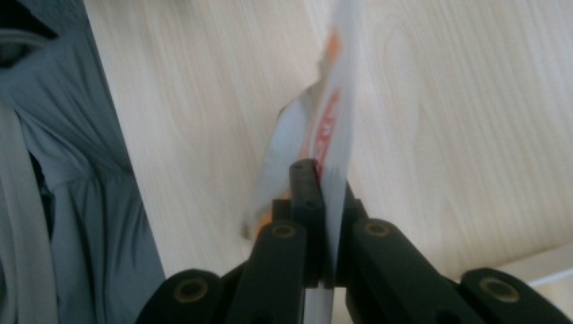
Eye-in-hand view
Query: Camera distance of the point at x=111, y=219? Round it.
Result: 32 centimeters
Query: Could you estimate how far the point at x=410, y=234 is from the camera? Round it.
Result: 25 centimeters
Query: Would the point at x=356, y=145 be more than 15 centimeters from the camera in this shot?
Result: yep
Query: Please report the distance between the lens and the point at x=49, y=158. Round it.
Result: 29 centimeters
